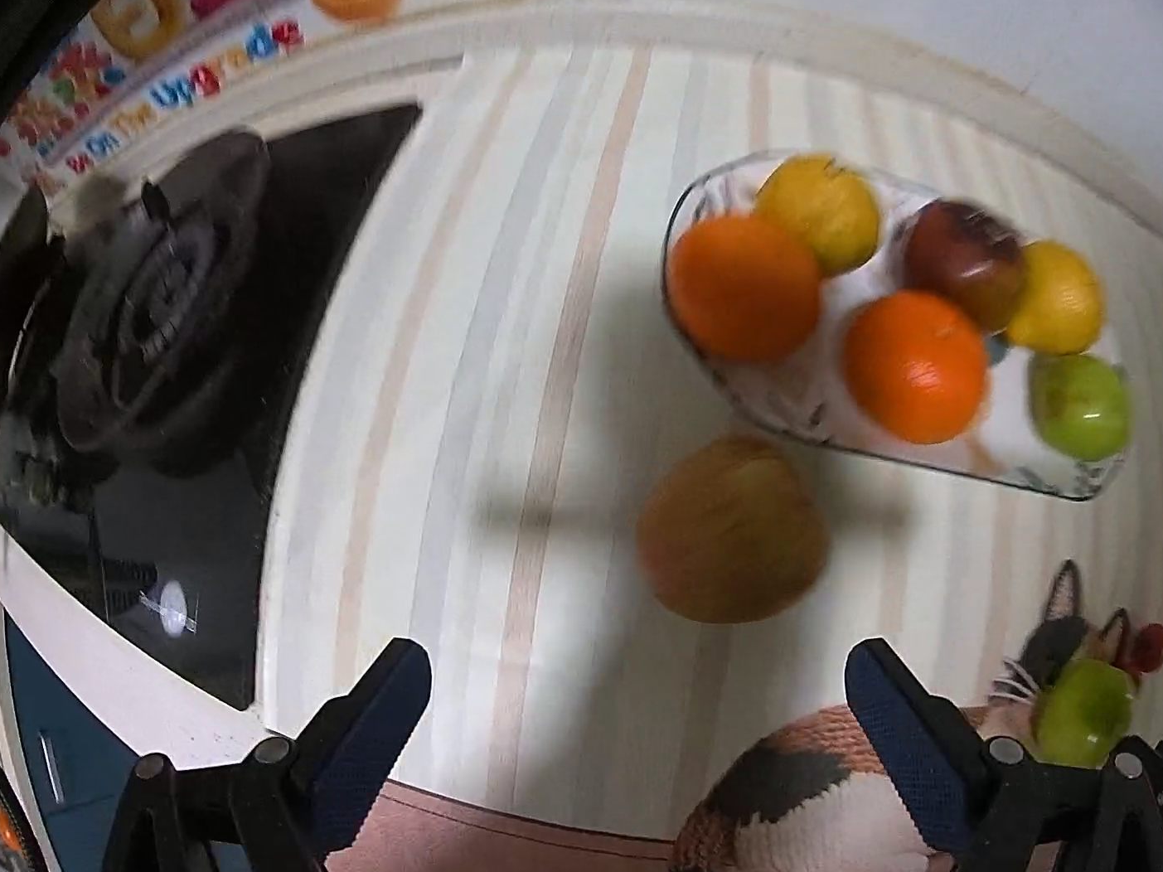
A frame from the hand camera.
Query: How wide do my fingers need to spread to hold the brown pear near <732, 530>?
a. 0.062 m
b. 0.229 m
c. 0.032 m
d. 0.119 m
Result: a.
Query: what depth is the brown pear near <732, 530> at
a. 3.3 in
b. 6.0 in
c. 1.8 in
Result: b.
